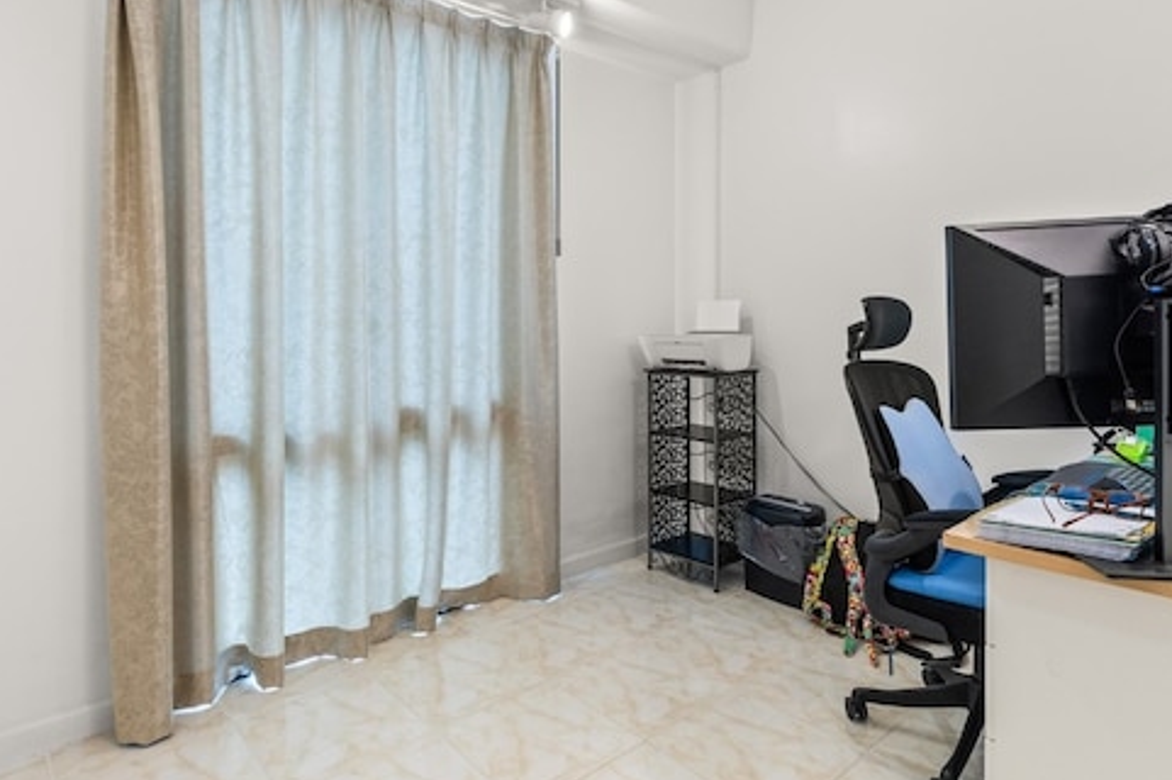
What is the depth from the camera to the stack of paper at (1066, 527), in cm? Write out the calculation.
Edges: (984, 511), (1152, 544)
Actual size across the line of sight ≈ 31.2 cm
Apparent size = sqrt((1152 - 984)^2 + (544 - 511)^2) = 171 px
Focal length ≈ 720 px
Distance = focal length * actual size / apparent size = 720 * 31.2 / 171 = 131.4 cm
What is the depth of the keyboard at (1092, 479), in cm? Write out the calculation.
Edges: (1047, 477), (1154, 481)
Actual size across the line of sight ≈ 28.4 cm
Apparent size = sqrt((1154 - 1047)^2 + (481 - 477)^2) = 107 px
Distance = focal length * actual size / apparent size = 720 * 28.4 / 107 = 191.1 cm
